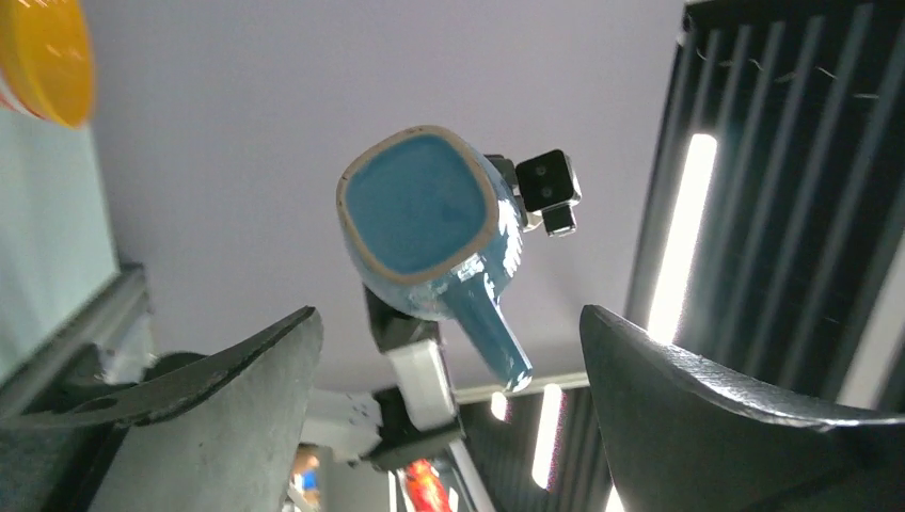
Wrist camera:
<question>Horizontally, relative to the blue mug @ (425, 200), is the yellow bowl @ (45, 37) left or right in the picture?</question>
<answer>left</answer>
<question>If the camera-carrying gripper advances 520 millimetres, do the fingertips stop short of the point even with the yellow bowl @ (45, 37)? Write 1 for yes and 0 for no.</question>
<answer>0</answer>
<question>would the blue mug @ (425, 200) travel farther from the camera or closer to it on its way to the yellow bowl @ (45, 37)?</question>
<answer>farther</answer>
